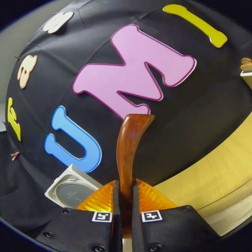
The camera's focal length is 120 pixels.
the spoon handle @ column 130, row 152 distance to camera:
11 cm.
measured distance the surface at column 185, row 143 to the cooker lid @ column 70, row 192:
45 cm.
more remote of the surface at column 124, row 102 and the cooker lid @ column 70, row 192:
The surface at column 124, row 102.
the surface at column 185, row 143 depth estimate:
41 cm.
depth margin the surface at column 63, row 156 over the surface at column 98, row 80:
11 cm.
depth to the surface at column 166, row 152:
44 cm.
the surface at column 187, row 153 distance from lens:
43 cm.
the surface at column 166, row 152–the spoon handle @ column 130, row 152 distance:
37 cm.
